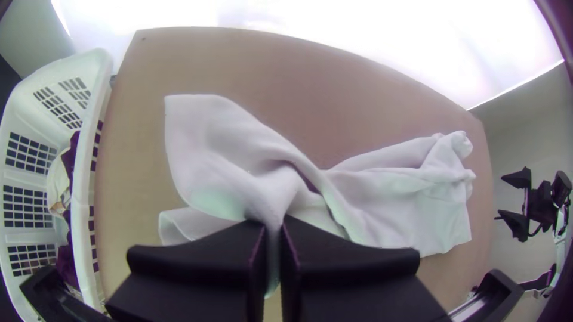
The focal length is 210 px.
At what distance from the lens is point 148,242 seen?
19.4 cm

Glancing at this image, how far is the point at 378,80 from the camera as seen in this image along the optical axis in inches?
13.22

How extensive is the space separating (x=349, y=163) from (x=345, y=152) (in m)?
0.017

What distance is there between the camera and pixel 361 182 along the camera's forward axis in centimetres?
26.4

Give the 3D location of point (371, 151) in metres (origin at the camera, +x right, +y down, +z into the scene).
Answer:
(0.153, -0.021, 0.291)

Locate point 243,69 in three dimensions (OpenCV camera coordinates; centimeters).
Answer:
(-4.0, -13.5, 26.6)

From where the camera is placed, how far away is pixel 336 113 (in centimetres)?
29.0

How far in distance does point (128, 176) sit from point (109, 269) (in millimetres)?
125

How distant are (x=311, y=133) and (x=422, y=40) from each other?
2.050ft

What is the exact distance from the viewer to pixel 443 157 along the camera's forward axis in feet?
0.969

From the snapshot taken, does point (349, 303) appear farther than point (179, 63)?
No

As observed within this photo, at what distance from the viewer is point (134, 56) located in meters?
0.229

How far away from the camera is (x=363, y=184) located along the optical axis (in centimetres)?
26.5

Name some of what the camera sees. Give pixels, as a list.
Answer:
- basket (89,179)

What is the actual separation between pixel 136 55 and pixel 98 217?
0.238 m

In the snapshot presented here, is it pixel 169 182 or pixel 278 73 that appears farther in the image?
pixel 278 73

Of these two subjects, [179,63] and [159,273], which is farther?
[179,63]

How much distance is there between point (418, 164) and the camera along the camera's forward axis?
293mm
